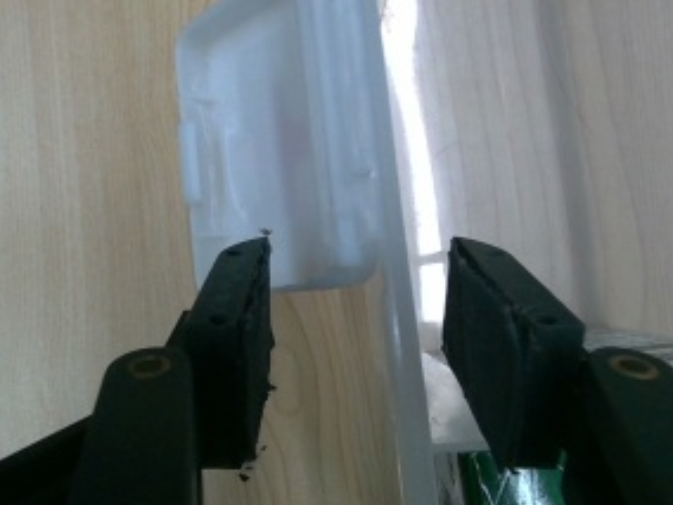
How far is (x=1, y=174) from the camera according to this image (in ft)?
0.584

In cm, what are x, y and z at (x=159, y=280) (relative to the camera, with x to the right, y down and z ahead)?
(-6.2, 1.0, 17.9)

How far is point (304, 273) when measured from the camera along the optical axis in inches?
3.60

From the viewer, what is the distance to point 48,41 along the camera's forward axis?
182 millimetres

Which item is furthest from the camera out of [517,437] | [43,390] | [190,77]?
[43,390]

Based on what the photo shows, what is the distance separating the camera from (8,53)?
18.0 centimetres

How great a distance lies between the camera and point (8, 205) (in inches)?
6.99

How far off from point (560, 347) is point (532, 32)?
157 mm

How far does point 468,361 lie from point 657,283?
133mm

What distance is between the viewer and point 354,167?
88mm

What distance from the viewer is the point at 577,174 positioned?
0.616 feet

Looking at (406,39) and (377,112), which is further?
(406,39)

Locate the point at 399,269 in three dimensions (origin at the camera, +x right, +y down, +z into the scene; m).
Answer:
(0.011, 0.003, 0.090)

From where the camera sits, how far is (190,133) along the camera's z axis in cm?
12.8

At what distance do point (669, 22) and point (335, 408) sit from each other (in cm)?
18.6

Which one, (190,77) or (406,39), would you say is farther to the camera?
(406,39)

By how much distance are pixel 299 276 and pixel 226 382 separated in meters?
0.026

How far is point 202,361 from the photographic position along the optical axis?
0.072m

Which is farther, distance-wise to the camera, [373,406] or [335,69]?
[373,406]

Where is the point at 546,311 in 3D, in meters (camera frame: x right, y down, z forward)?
(0.030, 0.008, 0.075)

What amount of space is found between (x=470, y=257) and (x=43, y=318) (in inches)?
6.04

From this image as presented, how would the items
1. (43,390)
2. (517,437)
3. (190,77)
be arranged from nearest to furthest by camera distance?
(517,437) < (190,77) < (43,390)

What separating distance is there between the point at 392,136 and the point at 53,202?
14.2 cm
